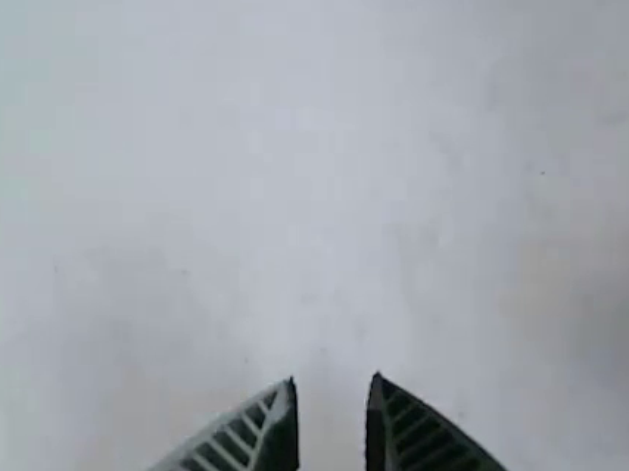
distance camera the point at <277, 299>
Report lengths in m. Number only. -> 0.150
Checking: how far is the point at <584, 267> from my camera right now in m? Number only. -> 0.137
I want to know how far the point at <324, 84> is from the camera. Report lengths in m. Number only. -> 0.166
Camera distance of the point at <31, 465> in m? Number only. -> 0.151
What is the depth value of the point at <526, 161> in m? Number only. -> 0.147
